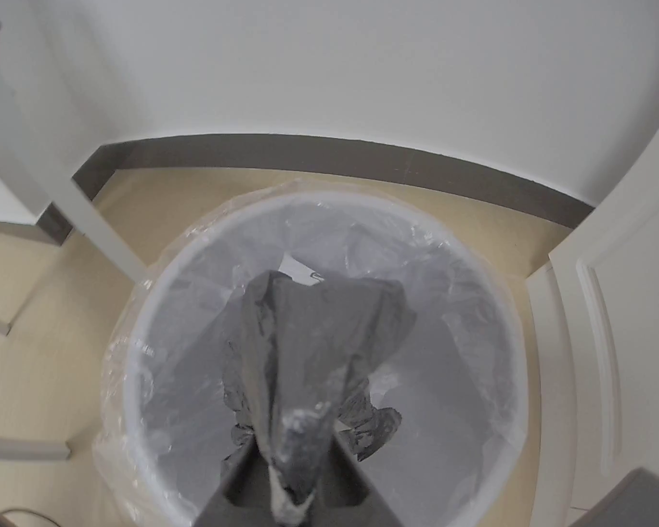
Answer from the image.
[request] For point (x=167, y=150) and point (x=224, y=86), which is farther from the camera?
Options: point (x=167, y=150) | point (x=224, y=86)
[reply] point (x=167, y=150)
[request] In this image, which is closer: point (x=174, y=140) or point (x=345, y=197)?
Options: point (x=345, y=197) | point (x=174, y=140)
[reply] point (x=345, y=197)
[request] If I'm looking through this camera, how far away is point (x=156, y=106)?
Options: 420mm | 1000mm | 648mm
[reply] 420mm
[request] Does the gap between the lens and point (x=216, y=118) exceed 300mm?
Options: Yes | No
[reply] Yes
[request] In this picture, how far from the camera is point (x=452, y=137)?
Options: 446mm | 216mm | 151mm | 310mm
[reply] 446mm
[request] dist point (x=224, y=86) to point (x=167, y=150)?
Options: 242mm | 440mm
[reply] 242mm
